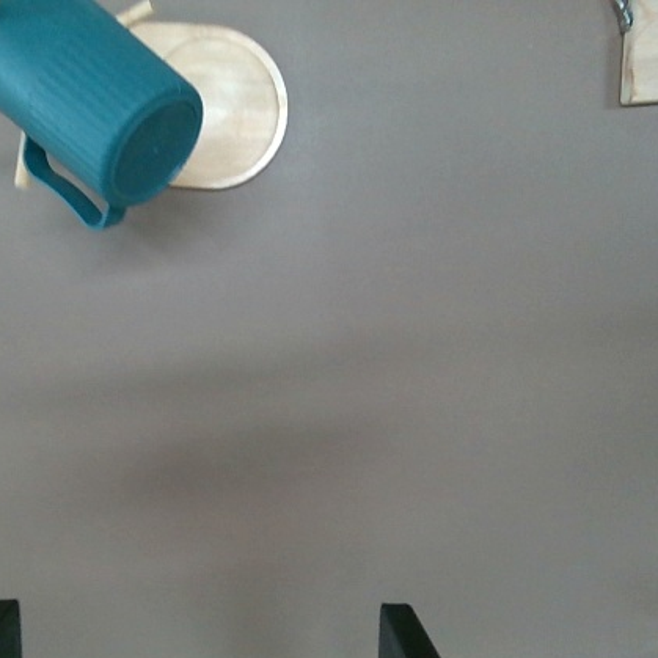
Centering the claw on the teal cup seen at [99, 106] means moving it 0.059 m to the left and 0.184 m up.
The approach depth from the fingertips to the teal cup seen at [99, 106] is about 0.145 m.
